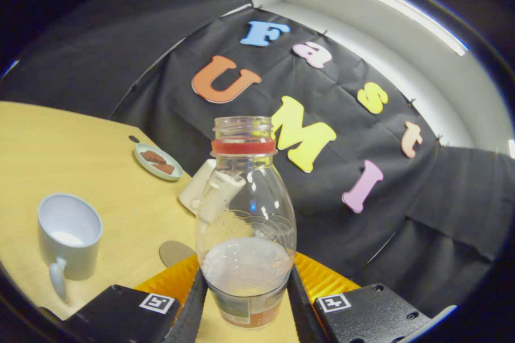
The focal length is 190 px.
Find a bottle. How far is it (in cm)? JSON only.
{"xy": [244, 221], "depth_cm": 9.2}
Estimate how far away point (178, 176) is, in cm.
64.0
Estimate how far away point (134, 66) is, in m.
0.74
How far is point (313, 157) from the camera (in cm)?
84.0
